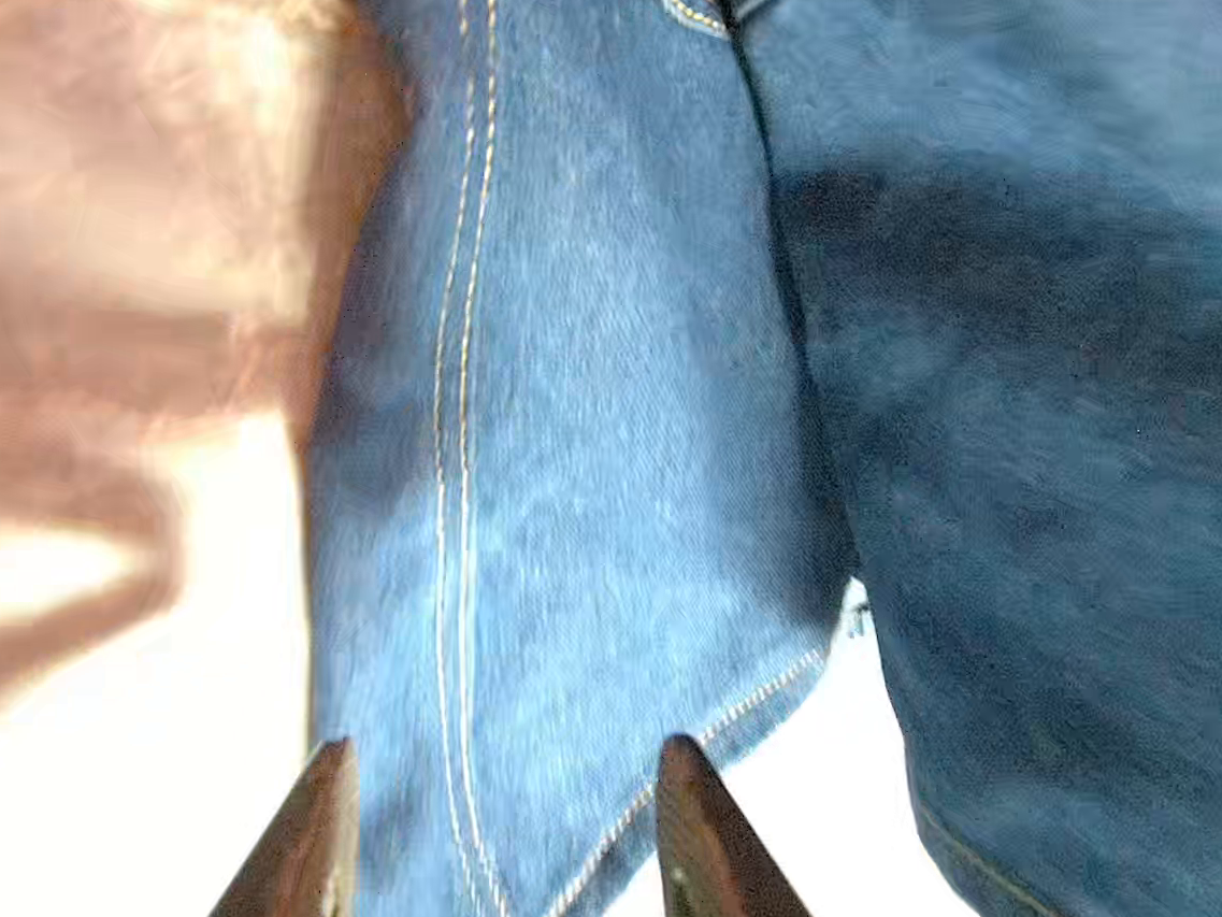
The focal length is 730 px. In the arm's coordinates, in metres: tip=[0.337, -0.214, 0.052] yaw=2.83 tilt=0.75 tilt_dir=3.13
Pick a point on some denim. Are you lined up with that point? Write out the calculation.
Denim: pixel (926, 242)
Spot straight below the gripper: (348, 640)
Offset right in the image ≈ 0.111 m
Offset up in the image ≈ 0.058 m
Image right, in the arm's axes = (cos(yaw), sin(yaw)) = (cos(2.83), sin(2.83)) = (-0.952, 0.307)
Image up, in the arm's axes = (-sin(yaw), cos(yaw)) = (-0.307, -0.952)
Move = offset right × image right + offset up × image up = 0.111 × (-0.952, 0.307) + 0.058 × (-0.307, -0.952) = (-0.123, -0.021) m
Target = tip + move = (0.337, -0.214) + (-0.123, -0.021) = (0.214, -0.235) m
Length of the move = √((-0.123)² + (-0.021)²) = 0.125 m
Lined up (within 0.02 m)? 0.125 ≥ 0.02, so no
